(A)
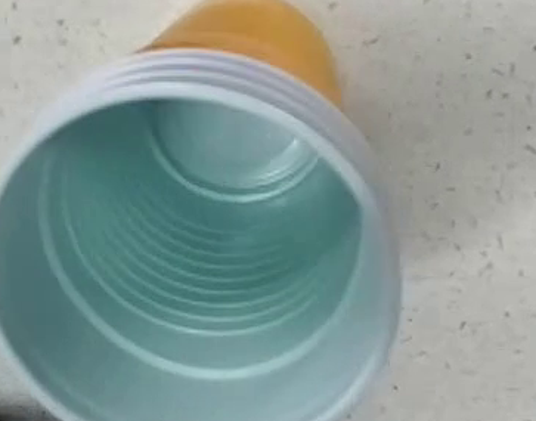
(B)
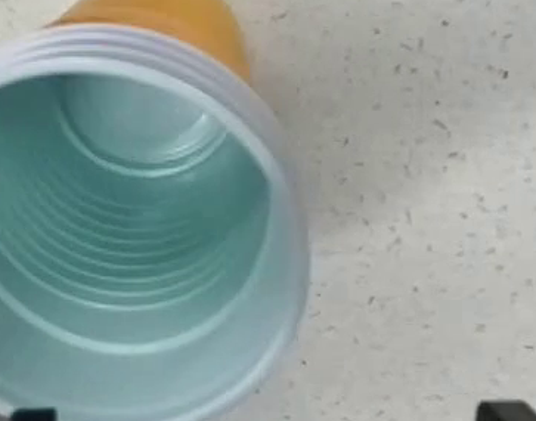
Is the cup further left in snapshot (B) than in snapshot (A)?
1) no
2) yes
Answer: 2
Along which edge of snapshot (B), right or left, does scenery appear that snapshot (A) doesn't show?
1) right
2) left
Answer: 1
